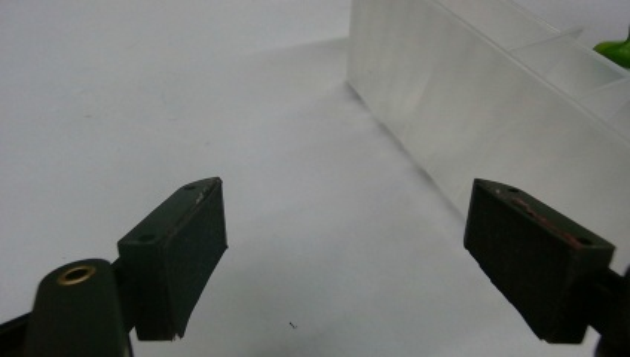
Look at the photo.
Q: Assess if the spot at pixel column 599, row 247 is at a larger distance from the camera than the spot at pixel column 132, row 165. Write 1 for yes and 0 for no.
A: 0
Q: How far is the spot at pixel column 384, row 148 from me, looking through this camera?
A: About 21.8 centimeters.
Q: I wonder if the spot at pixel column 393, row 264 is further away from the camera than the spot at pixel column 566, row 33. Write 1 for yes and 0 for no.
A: 0
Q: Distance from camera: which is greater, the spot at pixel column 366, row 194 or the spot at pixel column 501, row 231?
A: The spot at pixel column 366, row 194.
